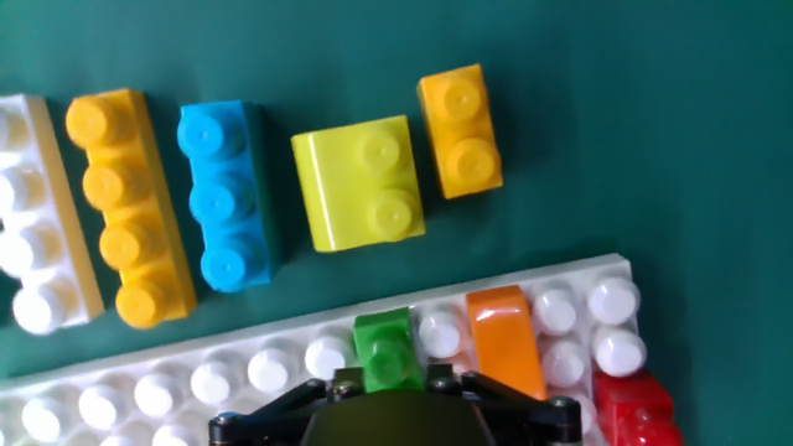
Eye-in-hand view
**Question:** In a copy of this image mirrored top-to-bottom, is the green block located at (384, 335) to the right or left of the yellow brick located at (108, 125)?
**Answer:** right

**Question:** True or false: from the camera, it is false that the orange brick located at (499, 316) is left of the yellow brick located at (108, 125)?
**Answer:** true

